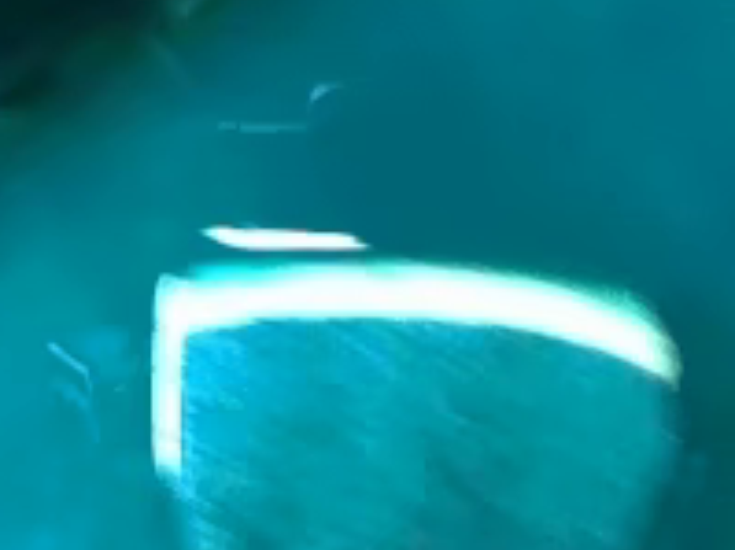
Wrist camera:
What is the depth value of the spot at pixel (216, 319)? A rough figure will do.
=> Roughly 15 centimeters
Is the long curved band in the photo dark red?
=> No, it is mostly white.
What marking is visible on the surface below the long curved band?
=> Fine diagonal streaks
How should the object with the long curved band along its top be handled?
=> Grip it gently and approach slowly
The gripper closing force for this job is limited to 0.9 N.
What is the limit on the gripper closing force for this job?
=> The gripper closing force is limited to 0.9 N.
